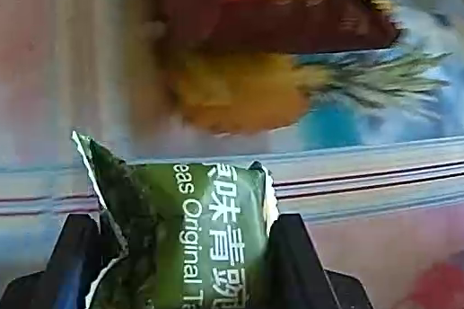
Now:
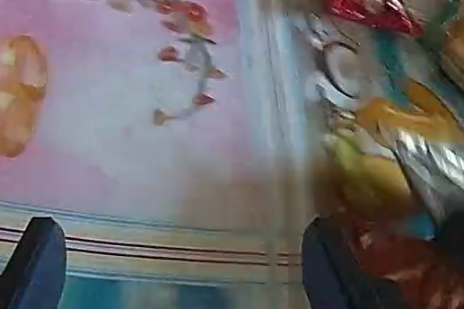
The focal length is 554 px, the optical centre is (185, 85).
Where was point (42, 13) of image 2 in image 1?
out of view
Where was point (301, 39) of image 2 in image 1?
out of view
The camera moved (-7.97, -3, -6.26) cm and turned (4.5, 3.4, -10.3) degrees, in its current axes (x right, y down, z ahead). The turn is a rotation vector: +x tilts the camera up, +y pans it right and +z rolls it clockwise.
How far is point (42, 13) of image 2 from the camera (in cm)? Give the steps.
In image 1: out of view, so can't triangulate
Depth: about 22.7 cm
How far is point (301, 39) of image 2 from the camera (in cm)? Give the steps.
In image 1: out of view, so can't triangulate
Depth: about 26.6 cm
